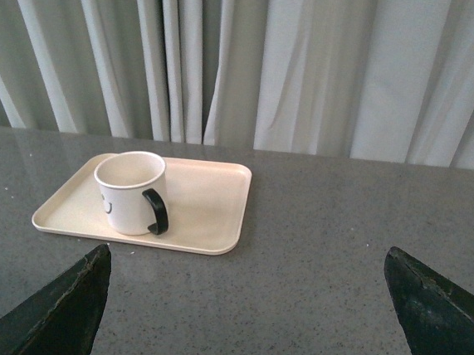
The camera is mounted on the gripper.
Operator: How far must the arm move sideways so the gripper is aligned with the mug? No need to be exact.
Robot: Measured sideways from the fingers, the position of the mug is 14 centimetres left.
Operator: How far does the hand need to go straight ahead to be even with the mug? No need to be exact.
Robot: The gripper's remaining advance to be level with the mug is 34 centimetres.
